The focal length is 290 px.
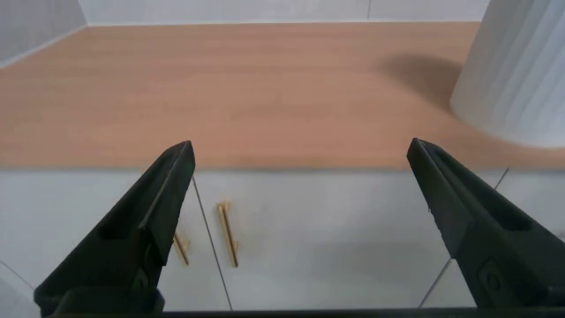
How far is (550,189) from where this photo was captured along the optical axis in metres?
0.38

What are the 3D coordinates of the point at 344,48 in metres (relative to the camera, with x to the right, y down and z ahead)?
(0.136, -0.251, 0.625)

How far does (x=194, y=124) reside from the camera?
1.268ft

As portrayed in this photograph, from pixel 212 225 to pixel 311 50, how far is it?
0.42 m

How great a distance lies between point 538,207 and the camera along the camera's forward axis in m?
0.41

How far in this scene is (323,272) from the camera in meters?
0.54

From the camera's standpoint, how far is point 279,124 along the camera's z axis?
38.4 centimetres

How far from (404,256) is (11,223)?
0.64m

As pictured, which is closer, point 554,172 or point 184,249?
point 554,172

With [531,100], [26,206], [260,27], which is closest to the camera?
[531,100]

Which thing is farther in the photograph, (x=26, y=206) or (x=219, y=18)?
(x=219, y=18)

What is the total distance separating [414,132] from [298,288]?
0.40m

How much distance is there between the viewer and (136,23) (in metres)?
0.80

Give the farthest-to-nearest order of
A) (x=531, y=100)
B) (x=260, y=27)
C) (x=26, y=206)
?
(x=260, y=27), (x=26, y=206), (x=531, y=100)

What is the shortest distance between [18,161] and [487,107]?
0.57 meters

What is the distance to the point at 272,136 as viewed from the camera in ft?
1.19

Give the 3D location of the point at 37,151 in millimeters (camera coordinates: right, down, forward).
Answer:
(-306, -13, 348)

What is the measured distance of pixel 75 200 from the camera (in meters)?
0.39

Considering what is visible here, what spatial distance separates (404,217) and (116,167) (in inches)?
15.41

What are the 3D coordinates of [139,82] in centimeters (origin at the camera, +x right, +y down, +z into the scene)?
(-24.9, -13.9, 49.3)

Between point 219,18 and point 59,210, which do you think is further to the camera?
point 219,18

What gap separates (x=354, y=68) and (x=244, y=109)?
24.5 cm

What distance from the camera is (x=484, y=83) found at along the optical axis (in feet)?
1.13
